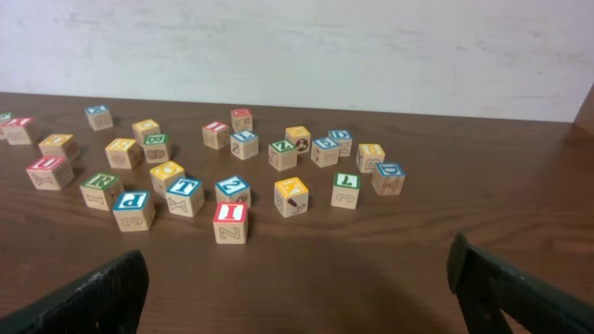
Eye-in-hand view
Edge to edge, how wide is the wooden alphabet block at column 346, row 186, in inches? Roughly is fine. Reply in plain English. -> Around 1 in, I'd say.
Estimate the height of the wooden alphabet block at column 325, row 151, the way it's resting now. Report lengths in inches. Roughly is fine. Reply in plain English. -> It's 1 in tall.
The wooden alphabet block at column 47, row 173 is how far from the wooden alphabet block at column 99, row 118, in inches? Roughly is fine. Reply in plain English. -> I'd say 7 in.
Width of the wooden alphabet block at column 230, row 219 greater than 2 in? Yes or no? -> No
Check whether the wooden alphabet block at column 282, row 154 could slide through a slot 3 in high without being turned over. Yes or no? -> Yes
